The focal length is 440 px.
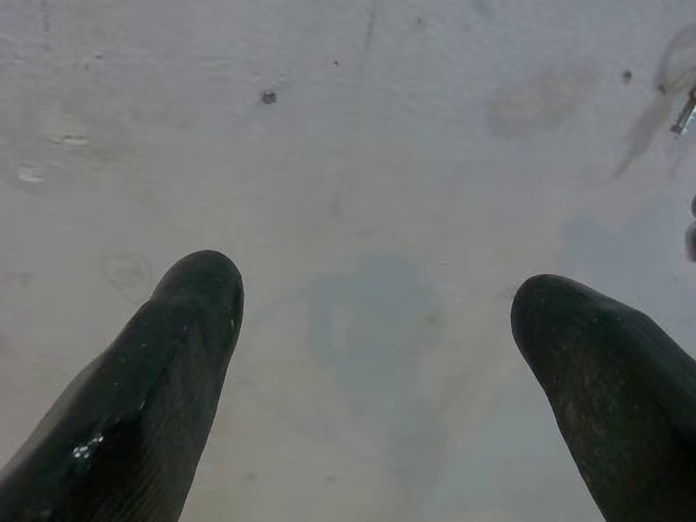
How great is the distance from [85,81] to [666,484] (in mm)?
298

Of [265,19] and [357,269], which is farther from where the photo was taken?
[357,269]

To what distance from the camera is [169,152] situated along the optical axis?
0.28 metres

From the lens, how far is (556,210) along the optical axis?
36.9 cm

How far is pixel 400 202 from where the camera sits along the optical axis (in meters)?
0.33

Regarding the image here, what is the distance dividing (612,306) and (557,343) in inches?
0.49

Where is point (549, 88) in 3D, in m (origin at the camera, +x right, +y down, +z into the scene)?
(0.136, -0.121, 0.307)

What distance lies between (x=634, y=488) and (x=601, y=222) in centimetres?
37.5

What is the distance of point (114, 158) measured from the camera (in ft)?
0.89

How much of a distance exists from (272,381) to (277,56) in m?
0.28

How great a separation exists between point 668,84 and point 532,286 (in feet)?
1.06

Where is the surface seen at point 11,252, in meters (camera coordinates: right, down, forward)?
(-0.227, -0.006, 0.290)

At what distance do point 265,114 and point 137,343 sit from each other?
235mm

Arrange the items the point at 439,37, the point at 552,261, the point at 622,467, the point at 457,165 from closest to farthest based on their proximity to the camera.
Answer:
the point at 622,467, the point at 439,37, the point at 457,165, the point at 552,261

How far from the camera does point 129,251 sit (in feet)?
1.01

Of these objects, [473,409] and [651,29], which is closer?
[651,29]

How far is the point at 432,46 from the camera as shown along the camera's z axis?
274 mm

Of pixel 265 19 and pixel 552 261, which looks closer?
pixel 265 19

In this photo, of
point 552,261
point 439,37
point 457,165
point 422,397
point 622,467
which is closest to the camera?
point 622,467

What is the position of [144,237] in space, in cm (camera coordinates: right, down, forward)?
(-14.6, -1.7, 30.4)

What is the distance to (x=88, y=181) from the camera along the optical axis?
27.5 cm

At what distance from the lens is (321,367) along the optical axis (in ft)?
1.35

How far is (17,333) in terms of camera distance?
32.5 cm
